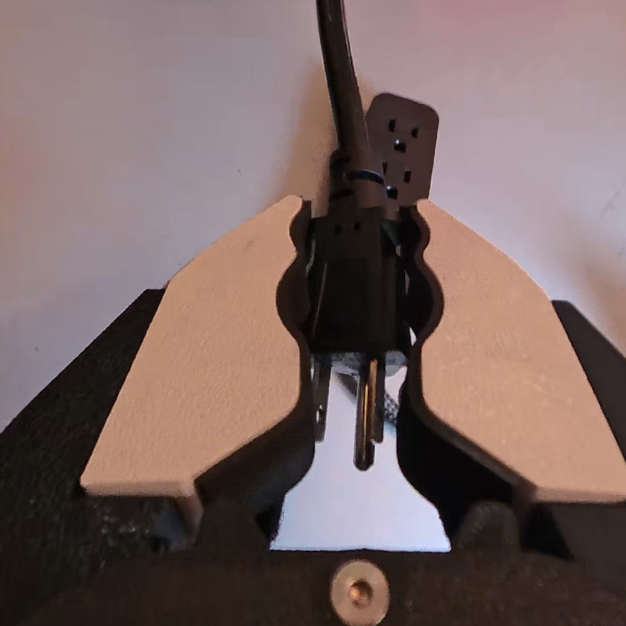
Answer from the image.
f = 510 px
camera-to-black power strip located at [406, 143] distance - 25.0 cm
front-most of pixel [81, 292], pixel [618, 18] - pixel [81, 292]
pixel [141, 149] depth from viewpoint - 24.0 cm
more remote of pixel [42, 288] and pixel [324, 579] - pixel [42, 288]
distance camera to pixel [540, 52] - 33.5 cm
